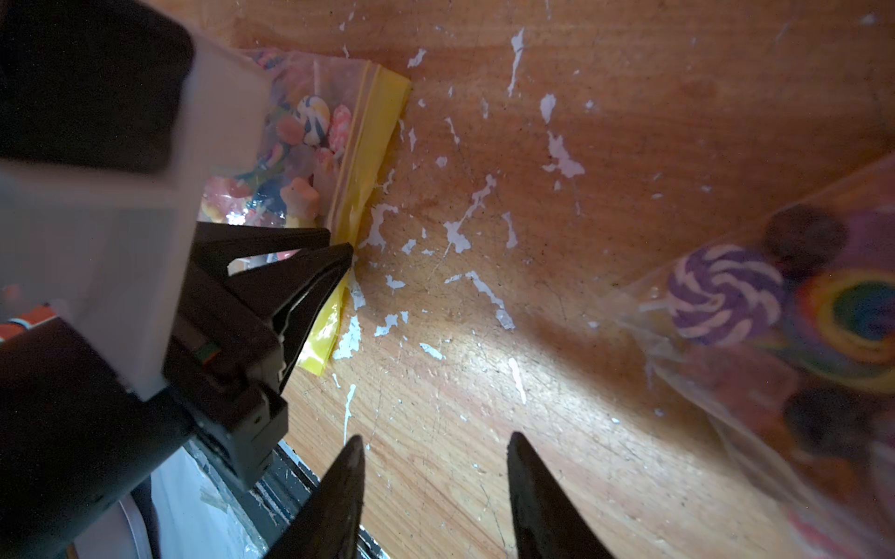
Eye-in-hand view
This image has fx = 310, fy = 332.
Shift needed to aim at the ziploc bag at (760, 323), excluding any forward motion?
Shift 8.4 centimeters right and 4.0 centimeters up.
Depth to the ziploc bag at (760, 323), please.
Roughly 8.2 centimeters from the viewpoint.
